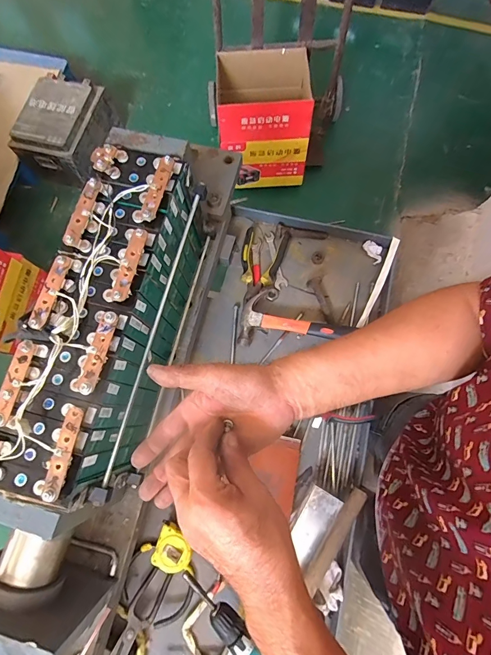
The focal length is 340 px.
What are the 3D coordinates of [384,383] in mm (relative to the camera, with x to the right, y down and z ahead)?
(139, 56, 345)

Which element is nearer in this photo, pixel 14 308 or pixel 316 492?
pixel 316 492

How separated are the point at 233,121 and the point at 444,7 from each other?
1.718 meters

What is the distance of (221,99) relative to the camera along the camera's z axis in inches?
58.03

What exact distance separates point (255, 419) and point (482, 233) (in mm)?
1408

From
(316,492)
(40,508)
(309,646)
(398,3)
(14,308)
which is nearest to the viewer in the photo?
(309,646)

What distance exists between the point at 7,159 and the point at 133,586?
1783 millimetres

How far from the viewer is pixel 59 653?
0.408 meters

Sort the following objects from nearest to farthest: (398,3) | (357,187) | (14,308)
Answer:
(14,308)
(357,187)
(398,3)

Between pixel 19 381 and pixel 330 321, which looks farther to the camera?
pixel 330 321

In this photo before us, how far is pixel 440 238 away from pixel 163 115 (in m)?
1.456

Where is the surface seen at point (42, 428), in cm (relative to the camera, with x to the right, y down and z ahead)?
(-25.4, 12.6, 43.1)

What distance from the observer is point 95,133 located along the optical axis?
1495 millimetres

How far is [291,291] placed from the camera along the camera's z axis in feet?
2.562

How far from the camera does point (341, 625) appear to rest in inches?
44.94

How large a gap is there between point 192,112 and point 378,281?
1465 mm

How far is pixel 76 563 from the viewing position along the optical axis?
58.6 centimetres

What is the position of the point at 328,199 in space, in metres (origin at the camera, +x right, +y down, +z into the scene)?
(0.399, -0.614, 1.647)

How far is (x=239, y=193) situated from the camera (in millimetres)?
1618

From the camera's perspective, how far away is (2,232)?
1.544 m

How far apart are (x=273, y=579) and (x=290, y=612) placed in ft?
0.073

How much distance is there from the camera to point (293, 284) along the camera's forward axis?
2.582 feet

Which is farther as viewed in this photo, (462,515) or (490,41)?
(490,41)
